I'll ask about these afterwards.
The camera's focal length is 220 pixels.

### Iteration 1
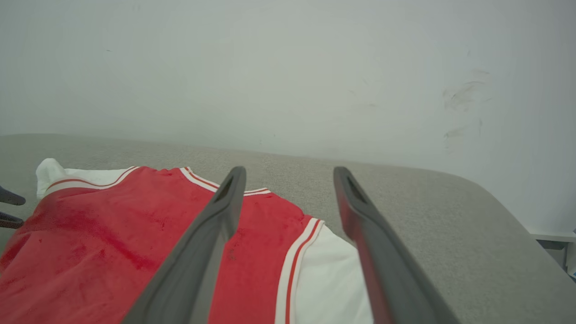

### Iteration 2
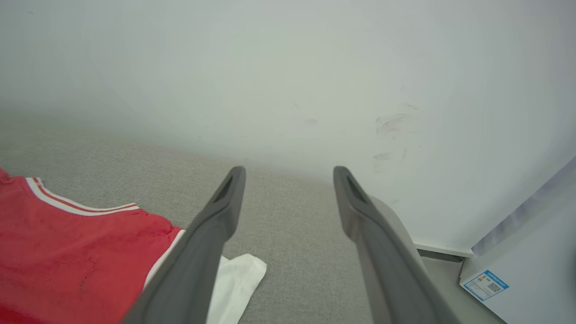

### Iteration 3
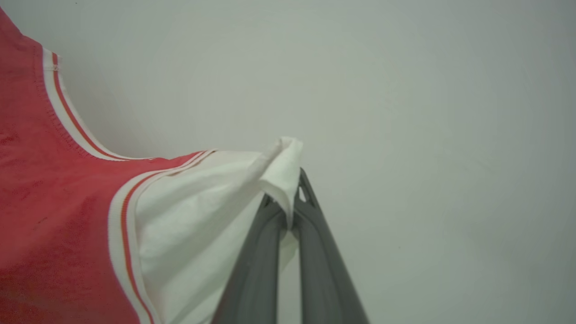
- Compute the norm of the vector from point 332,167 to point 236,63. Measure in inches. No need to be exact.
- 7 inches
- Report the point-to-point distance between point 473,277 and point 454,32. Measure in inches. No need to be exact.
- It comes to 14 inches.
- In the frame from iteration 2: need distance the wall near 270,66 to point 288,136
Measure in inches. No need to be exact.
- I'd say 7 inches.
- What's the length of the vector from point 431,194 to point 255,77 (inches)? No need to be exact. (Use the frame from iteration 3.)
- My estimate is 11 inches.
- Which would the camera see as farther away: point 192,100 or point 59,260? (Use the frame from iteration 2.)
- Looks like point 192,100.
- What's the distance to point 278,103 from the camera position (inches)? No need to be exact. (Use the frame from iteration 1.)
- 21 inches, roughly.
